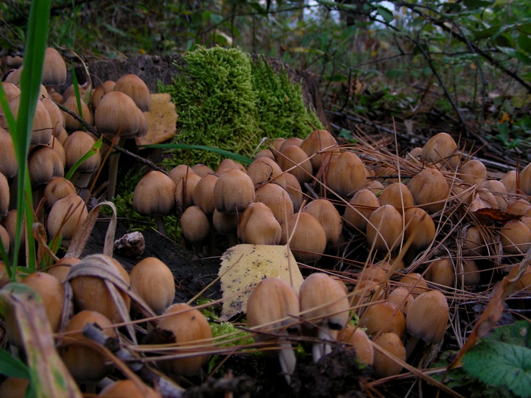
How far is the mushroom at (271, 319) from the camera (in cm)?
15.2
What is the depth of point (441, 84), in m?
0.588
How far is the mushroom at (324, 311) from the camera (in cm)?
15.3
